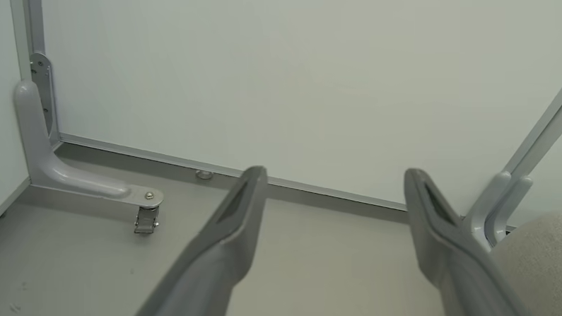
For this image, determine the depth of pixel x=202, y=167.
Answer: 31.9 in.
I'd like to know the distance between pixel x=14, y=194 and pixel x=193, y=172.
Answer: 14.6 in.
Work out how far pixel x=170, y=292 is from pixel x=329, y=61.
Answer: 25.4 in.
Which is closer to the camera if you compare pixel x=148, y=95 and pixel x=14, y=194?
Answer: Pixel x=14, y=194.
As seen in the photo, which lies farther from the camera: pixel x=170, y=292 or pixel x=359, y=162?
Answer: Pixel x=359, y=162.
Looking at this photo, what's the depth of pixel x=193, y=172?
Answer: 35.7 in.
